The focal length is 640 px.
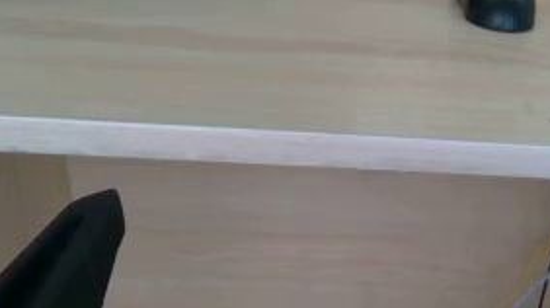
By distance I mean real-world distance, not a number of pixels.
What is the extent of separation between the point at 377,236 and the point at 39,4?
23.80 inches

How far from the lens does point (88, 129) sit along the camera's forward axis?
30.8 cm

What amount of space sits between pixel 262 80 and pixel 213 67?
3.2 centimetres

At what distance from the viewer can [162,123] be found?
0.309 meters

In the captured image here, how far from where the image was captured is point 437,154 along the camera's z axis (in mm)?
305

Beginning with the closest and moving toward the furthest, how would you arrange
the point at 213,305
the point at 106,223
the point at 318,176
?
the point at 106,223 → the point at 318,176 → the point at 213,305

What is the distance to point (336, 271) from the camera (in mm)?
956

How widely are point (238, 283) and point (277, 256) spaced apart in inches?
3.20

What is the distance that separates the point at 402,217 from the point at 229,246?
0.257 meters

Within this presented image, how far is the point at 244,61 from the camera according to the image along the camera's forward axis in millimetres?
382

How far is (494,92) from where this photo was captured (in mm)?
363

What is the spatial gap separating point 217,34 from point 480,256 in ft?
2.161

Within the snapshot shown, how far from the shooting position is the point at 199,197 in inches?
35.03

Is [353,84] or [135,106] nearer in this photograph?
[135,106]

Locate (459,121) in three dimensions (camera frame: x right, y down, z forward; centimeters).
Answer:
(9.5, -1.6, 32.6)

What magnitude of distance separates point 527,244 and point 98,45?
0.736 meters

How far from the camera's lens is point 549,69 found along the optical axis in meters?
0.401

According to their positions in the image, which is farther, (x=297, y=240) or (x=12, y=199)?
(x=297, y=240)

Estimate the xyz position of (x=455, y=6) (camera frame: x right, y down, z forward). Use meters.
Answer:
(0.140, -0.112, 0.502)

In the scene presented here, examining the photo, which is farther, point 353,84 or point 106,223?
point 353,84

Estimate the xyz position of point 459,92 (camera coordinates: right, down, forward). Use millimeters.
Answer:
(104, -34, 360)

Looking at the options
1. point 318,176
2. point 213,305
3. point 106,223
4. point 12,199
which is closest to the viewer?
point 106,223

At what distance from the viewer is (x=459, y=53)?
416 mm
